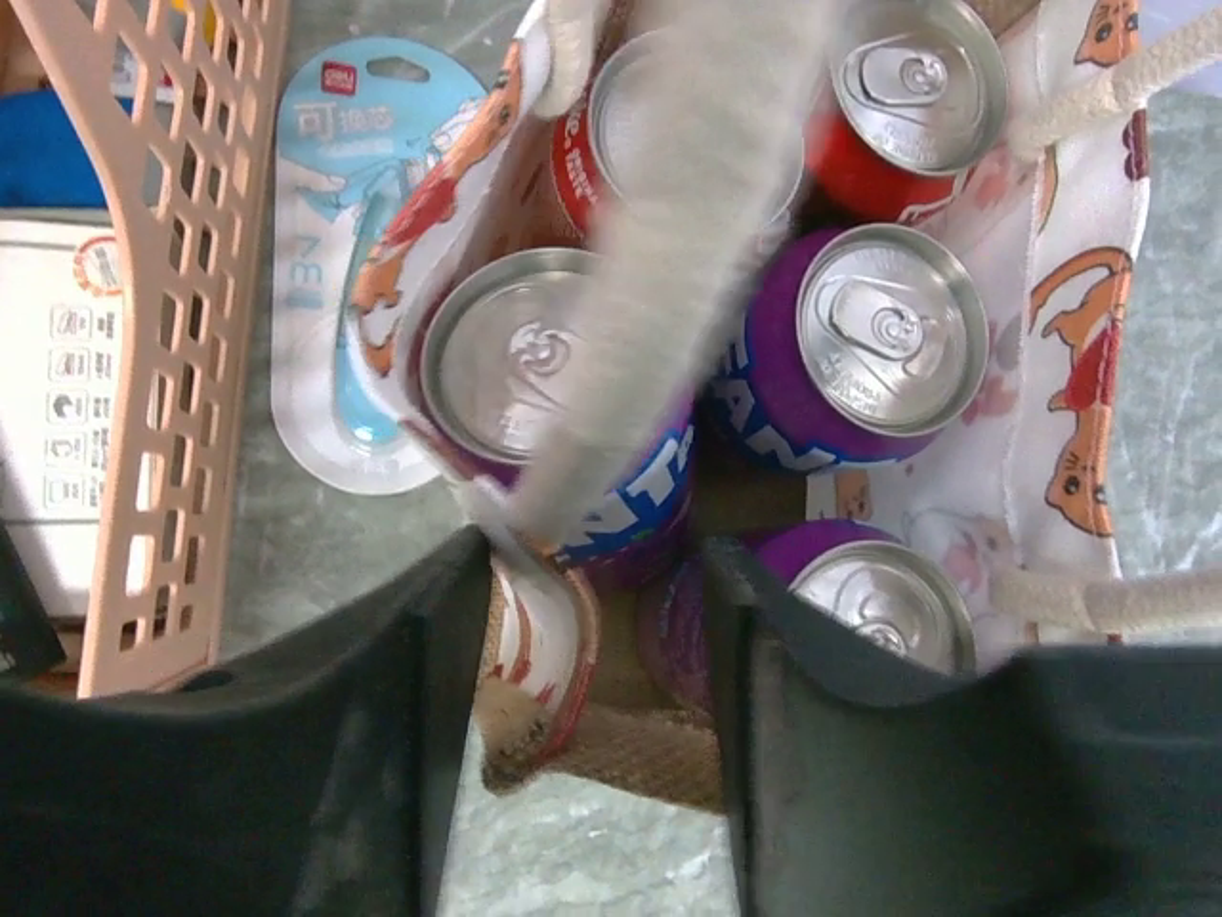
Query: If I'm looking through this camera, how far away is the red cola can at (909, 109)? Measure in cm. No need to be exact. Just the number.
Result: 19
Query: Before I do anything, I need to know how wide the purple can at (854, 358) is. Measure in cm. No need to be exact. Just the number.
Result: 6
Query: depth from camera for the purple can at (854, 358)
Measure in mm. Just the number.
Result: 181
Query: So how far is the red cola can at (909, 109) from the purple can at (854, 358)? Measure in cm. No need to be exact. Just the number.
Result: 7
